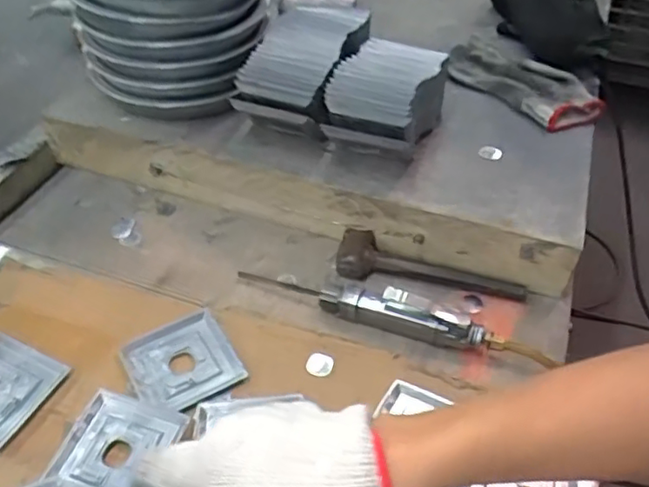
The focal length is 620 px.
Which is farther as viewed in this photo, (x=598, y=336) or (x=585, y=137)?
(x=598, y=336)

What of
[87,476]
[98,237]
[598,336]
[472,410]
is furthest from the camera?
[598,336]

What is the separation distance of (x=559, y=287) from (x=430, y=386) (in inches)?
6.71

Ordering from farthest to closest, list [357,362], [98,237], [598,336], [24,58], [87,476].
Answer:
1. [598,336]
2. [24,58]
3. [98,237]
4. [357,362]
5. [87,476]

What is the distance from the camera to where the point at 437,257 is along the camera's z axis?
0.623 meters

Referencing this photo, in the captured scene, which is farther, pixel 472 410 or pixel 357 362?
pixel 357 362

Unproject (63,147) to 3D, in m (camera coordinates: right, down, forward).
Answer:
(-0.317, -0.117, 0.750)

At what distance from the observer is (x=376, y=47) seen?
2.137ft

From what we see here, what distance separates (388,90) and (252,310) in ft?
0.831

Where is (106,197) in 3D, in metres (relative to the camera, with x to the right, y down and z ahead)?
(-0.251, -0.053, 0.713)

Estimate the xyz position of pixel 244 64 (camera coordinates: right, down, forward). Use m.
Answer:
(-0.087, -0.194, 0.671)

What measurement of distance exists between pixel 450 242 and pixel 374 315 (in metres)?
0.107

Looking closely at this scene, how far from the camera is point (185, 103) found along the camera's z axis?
68.8cm

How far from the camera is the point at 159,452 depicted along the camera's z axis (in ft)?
1.099

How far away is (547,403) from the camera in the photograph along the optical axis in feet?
1.099

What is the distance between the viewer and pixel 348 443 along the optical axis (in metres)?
0.324

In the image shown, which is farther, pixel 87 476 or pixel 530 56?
pixel 530 56

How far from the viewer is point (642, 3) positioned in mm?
1666

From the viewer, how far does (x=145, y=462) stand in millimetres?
336

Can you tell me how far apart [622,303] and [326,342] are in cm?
113.6

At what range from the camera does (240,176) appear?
65.8cm

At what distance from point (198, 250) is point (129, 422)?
211 millimetres

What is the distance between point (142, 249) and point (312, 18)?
32.5cm
